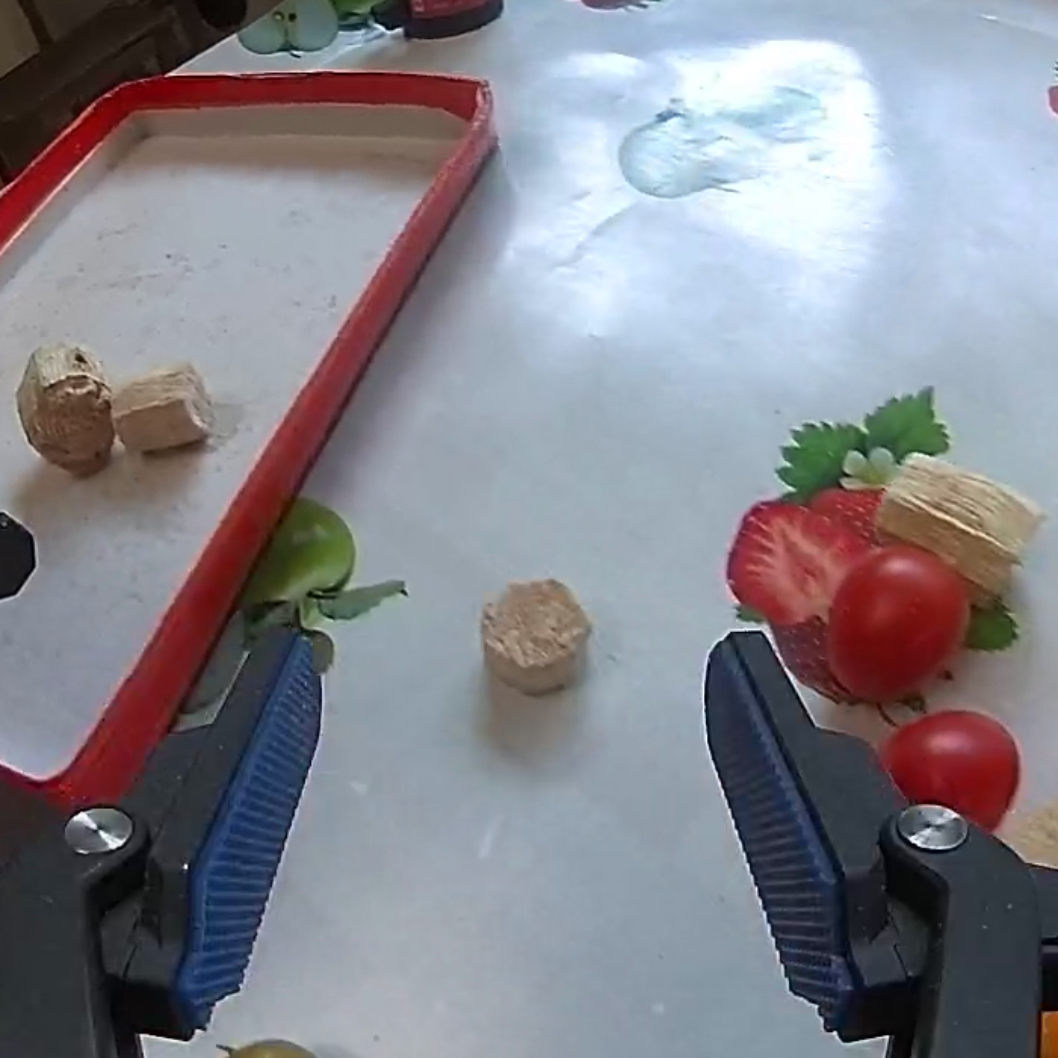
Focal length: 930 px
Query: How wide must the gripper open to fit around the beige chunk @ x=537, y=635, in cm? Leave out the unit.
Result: 2.4
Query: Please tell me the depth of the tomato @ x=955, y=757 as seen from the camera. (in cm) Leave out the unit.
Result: 15.3
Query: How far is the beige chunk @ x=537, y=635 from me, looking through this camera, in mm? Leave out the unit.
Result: 203
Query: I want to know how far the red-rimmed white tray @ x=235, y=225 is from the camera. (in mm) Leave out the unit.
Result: 361
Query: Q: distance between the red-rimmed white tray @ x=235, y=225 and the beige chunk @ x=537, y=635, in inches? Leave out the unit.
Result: 9.2
